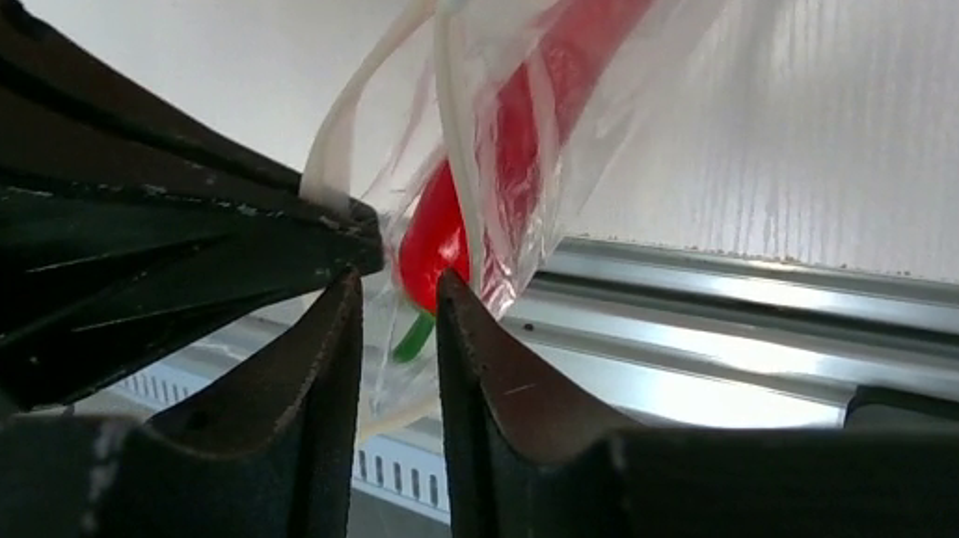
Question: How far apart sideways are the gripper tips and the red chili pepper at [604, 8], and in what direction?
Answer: 72 millimetres to the right

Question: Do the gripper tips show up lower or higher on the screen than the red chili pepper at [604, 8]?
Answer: lower

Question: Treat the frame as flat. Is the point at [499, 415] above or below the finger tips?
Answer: below

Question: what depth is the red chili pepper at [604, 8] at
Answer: about 228 millimetres

